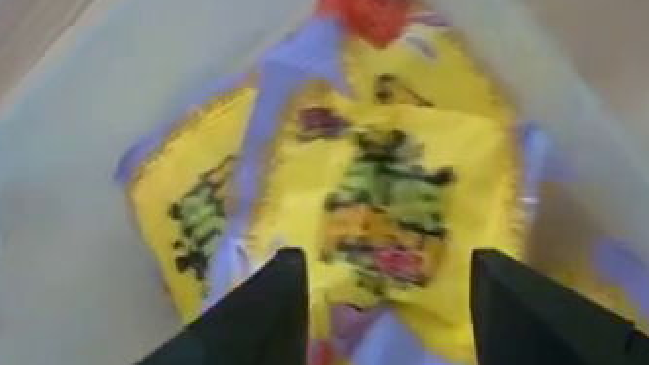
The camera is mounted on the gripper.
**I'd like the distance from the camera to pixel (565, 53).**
About 16.7 cm.

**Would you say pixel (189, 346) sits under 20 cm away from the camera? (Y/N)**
Y

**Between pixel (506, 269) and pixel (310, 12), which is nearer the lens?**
Should be pixel (506, 269).

